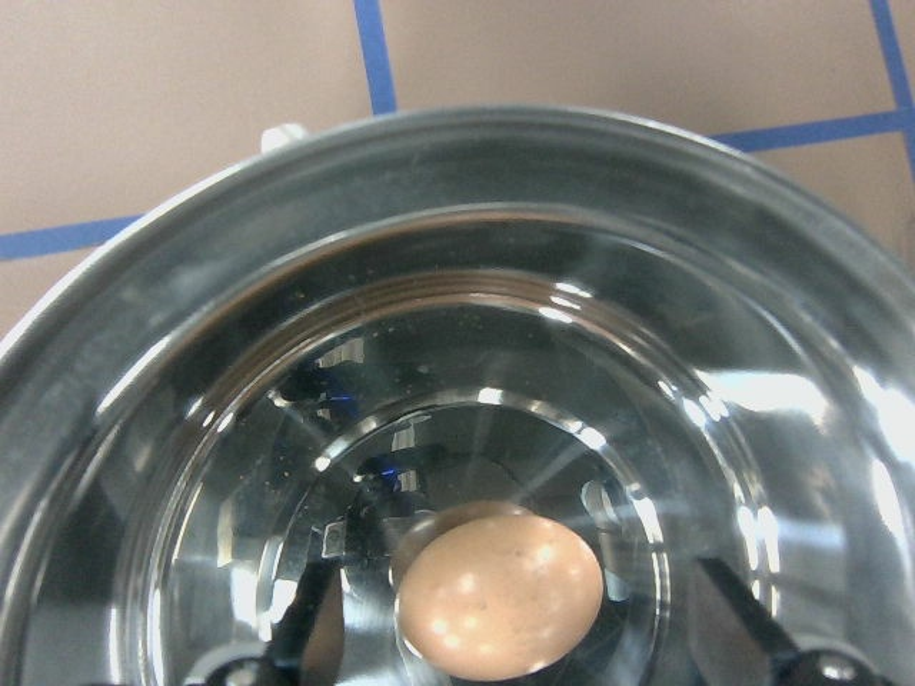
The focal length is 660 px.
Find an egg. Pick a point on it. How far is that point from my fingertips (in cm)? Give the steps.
Where the fingertips would meet: pixel (512, 582), depth ≈ 16.0 cm
Egg: pixel (501, 596), depth ≈ 18.1 cm
Forward = object depth - fingertip depth = 18.1 - 16.0 = 2.1 cm
Right of the fingertips ≈ -0.2 cm
Down from the fingertips ≈ 1.1 cm
Straight-line distance = √(forward² + right² + down²) = √(2.1² + (-0.2)² + 1.1²) = 2.4 cm
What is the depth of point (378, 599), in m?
0.21
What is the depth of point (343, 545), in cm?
20.8
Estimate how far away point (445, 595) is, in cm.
18.2
